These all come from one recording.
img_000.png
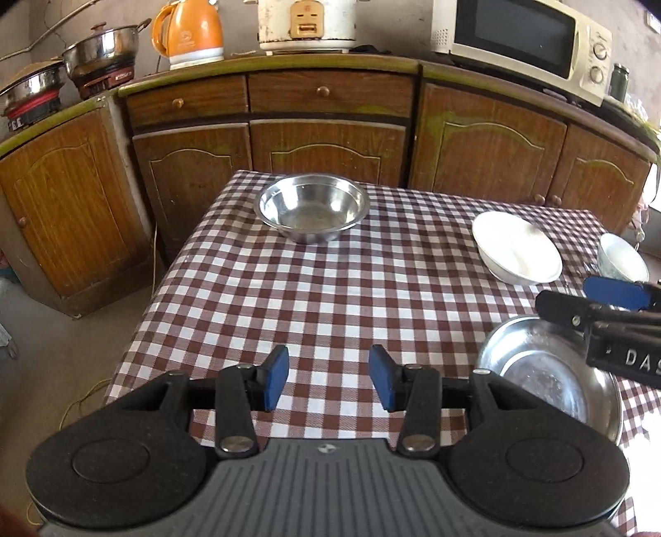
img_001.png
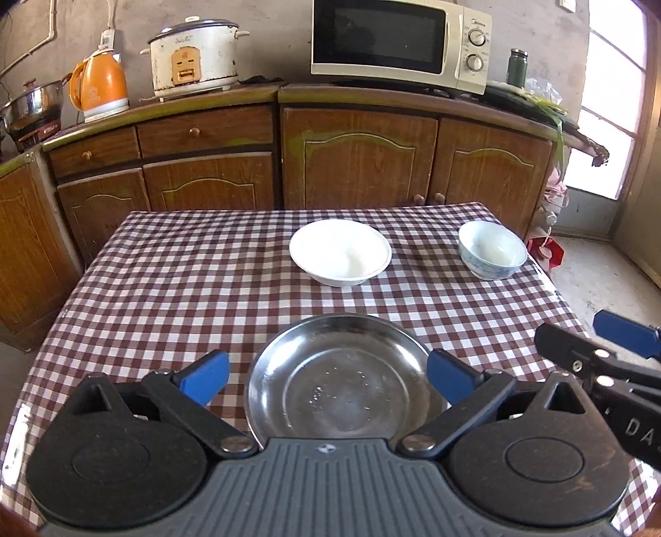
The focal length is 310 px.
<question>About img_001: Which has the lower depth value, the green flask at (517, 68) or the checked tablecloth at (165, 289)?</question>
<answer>The checked tablecloth.</answer>
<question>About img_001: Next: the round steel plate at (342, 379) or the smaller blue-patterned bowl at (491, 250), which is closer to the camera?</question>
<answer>The round steel plate.</answer>
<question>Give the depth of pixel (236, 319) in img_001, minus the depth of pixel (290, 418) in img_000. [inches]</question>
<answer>6 in.</answer>
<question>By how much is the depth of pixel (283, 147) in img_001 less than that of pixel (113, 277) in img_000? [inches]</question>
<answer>8 in.</answer>
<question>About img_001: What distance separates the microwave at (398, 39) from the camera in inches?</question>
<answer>About 22 in.</answer>
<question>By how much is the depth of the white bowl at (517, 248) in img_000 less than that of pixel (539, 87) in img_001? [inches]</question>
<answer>14 in.</answer>
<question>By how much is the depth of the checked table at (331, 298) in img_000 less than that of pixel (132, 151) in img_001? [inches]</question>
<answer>11 in.</answer>
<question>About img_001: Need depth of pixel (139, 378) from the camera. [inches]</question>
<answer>About 13 in.</answer>
